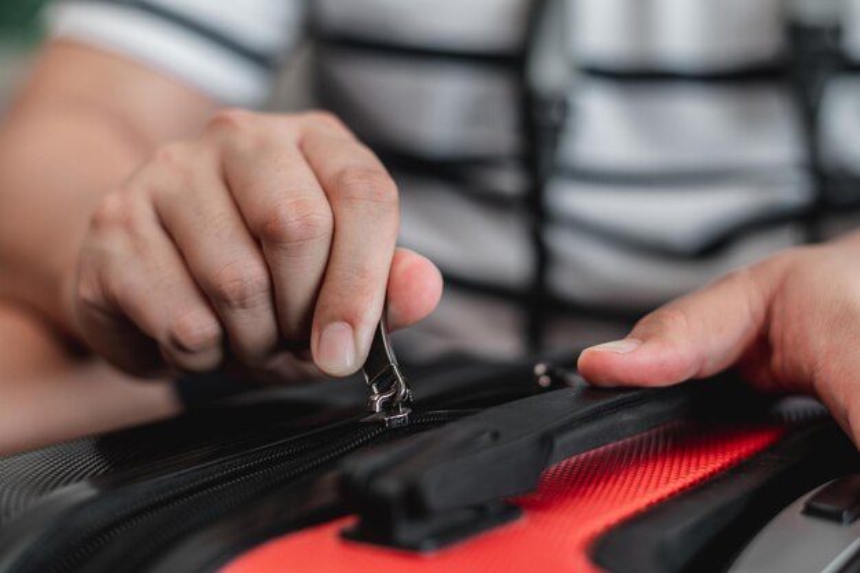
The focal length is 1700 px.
Query: depth from camera for the zipper slider at (386, 382)
Give it in cm. Number only.
Result: 42.3
Query: depth from camera for the spot at pixel (307, 279)
Give it in cm. Number only.
Result: 43.9
Query: How far from the camera would you say the spot at pixel (337, 342) is? Give it in cm. Number only.
Result: 42.0
Query: How far is the spot at pixel (565, 445) from where the picture was taken? Give it in cm. Number only.
Result: 36.6
Query: How far off is the spot at pixel (601, 462) from whoever took this picture? Give it in cm. Number only.
Result: 38.3
